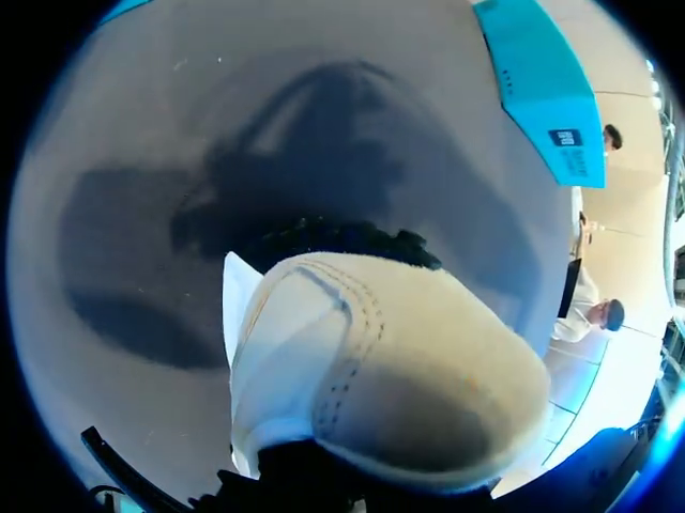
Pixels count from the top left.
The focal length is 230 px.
Point (322,115) has a depth from the camera of eleven centimetres.
The range from the camera to point (279,156) is ten centimetres.
Of point (417,207) and point (365,185), the lower depth value goes to point (365,185).
Measured from the camera, point (535,166) is twenty-six centimetres away.
Out of point (260,113) and point (546,300), the one further from the camera is point (546,300).
